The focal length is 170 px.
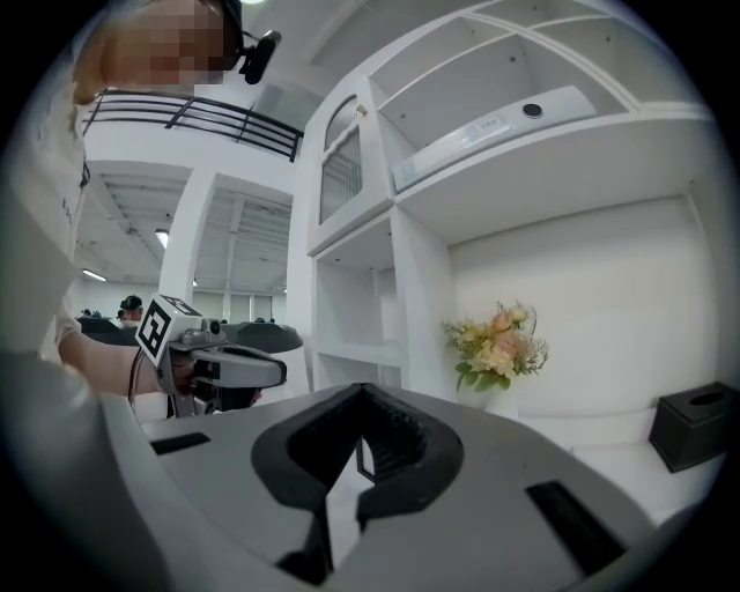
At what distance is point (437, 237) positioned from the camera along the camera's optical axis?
37.3 centimetres

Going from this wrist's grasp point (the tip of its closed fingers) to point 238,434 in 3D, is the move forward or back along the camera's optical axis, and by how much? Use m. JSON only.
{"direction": "back", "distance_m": 0.065}

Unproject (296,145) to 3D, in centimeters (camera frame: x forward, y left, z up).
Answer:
(173.4, 90.7, 197.3)

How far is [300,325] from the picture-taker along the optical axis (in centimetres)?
104.5

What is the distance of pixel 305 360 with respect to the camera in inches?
33.73

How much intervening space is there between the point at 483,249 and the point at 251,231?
9.678 feet

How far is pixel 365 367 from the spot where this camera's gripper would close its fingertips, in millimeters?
439

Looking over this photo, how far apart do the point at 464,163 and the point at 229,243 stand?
335.9cm

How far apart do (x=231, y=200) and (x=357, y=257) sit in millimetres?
2214

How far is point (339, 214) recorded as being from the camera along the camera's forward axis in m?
0.357

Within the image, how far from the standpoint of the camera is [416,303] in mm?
268

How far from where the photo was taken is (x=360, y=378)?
0.496 metres

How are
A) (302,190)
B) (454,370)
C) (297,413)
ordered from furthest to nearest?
(302,190)
(454,370)
(297,413)

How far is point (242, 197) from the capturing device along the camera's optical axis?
1526mm

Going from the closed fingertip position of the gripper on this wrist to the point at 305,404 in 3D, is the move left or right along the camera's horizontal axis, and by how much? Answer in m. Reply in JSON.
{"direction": "left", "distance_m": 0.023}

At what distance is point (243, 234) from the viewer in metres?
2.278

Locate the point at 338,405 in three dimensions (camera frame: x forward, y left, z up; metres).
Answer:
(0.083, 0.015, -0.057)

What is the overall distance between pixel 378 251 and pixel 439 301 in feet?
0.625

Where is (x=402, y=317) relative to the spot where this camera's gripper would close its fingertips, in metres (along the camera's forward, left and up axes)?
(0.143, -0.059, 0.025)

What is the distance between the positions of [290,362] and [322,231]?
0.591 metres

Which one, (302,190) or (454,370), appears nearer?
(454,370)

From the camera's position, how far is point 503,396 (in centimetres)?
24.8

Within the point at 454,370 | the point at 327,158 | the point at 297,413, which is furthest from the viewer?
the point at 327,158

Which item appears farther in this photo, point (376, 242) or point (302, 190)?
point (302, 190)

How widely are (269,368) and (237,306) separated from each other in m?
5.157

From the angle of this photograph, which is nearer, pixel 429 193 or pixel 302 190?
pixel 429 193

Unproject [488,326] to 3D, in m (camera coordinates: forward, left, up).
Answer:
(0.283, -0.224, -0.053)
